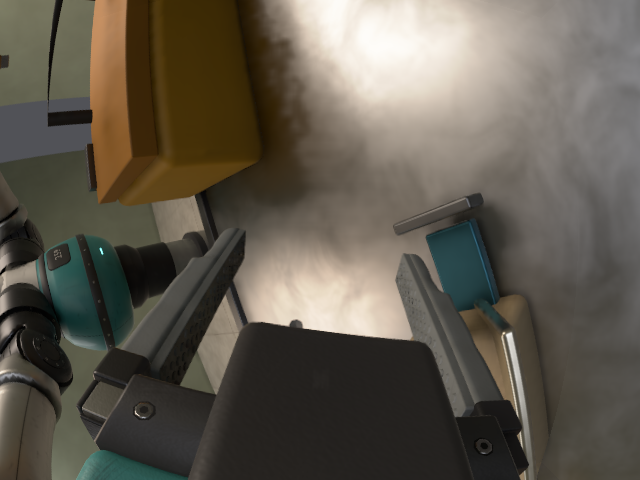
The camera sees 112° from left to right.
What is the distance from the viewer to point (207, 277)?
0.384 feet

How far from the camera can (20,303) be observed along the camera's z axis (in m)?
0.33

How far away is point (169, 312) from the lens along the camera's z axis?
0.306ft

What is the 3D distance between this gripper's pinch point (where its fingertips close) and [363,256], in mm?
114

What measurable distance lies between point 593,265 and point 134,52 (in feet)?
1.26

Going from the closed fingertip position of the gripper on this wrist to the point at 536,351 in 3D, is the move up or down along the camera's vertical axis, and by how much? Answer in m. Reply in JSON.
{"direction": "down", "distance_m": 0.065}

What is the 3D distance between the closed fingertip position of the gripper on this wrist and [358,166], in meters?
0.12

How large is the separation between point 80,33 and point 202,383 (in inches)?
132.40

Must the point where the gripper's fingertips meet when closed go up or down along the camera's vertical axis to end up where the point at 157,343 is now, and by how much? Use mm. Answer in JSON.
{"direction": "down", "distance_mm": 20}

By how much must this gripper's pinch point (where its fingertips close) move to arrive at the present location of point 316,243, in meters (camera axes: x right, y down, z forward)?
(-0.005, -0.005, 0.144)

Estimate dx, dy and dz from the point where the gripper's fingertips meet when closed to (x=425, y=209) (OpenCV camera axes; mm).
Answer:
(75, -30, 59)

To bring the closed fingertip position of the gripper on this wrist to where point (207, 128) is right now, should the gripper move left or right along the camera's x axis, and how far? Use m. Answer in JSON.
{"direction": "left", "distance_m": 0.103}

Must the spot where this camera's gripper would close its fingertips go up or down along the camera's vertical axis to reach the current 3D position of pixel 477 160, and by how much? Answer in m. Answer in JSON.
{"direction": "up", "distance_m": 0.060}

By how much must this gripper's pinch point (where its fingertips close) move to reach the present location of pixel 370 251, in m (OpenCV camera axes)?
(0.041, 0.001, 0.102)

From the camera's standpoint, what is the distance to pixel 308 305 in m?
0.34

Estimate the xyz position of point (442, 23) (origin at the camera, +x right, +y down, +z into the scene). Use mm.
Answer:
(85, -151, 183)

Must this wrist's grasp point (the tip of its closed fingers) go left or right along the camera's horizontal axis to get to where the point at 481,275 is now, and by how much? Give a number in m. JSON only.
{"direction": "right", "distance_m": 0.100}

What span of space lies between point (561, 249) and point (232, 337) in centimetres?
261.1

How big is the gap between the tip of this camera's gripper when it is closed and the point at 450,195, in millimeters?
106

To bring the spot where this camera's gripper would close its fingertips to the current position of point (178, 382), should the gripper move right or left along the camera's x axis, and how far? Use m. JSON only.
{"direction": "left", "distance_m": 0.043}
